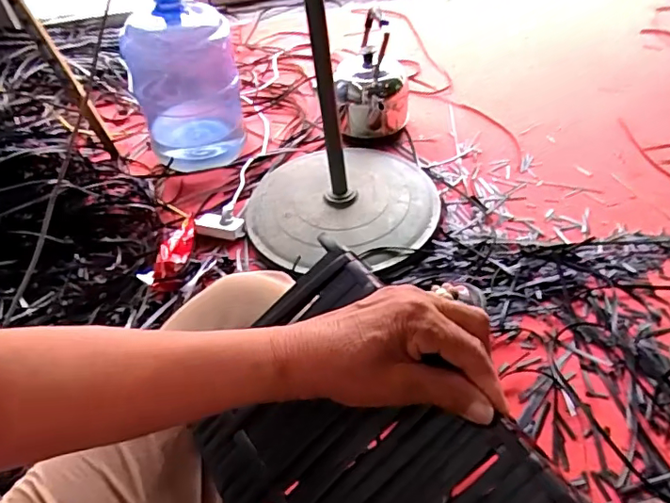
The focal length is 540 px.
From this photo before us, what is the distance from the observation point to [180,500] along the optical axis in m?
0.43

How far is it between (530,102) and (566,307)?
780 millimetres

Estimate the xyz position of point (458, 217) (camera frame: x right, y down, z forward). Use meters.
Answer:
(0.283, -0.079, 1.230)

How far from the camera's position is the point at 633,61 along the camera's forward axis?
1725 mm

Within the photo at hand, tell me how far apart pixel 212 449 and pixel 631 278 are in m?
0.96

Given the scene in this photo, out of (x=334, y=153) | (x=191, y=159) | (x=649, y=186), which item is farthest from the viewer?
(x=191, y=159)

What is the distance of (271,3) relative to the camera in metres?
2.32

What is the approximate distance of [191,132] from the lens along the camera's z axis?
4.743ft

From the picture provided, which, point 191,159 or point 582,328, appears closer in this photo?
point 582,328

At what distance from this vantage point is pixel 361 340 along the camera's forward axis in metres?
0.32

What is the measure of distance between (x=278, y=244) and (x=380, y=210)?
240mm

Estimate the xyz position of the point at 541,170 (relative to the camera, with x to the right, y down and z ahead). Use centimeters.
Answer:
(52.1, -20.5, 135.6)

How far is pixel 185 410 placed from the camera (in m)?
0.33

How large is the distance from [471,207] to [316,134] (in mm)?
506

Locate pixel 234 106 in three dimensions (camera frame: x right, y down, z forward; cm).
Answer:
(-25.6, -36.9, 137.4)

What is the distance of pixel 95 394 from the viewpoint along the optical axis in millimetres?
311

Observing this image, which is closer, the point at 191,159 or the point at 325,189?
the point at 325,189

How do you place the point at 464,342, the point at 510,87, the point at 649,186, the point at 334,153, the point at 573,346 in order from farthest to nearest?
the point at 510,87 → the point at 649,186 → the point at 334,153 → the point at 573,346 → the point at 464,342

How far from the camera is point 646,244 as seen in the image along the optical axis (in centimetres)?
114.1

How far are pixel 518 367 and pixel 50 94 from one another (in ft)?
5.20

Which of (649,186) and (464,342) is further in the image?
(649,186)

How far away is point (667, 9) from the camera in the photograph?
194.9 centimetres

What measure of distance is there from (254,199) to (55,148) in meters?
0.54
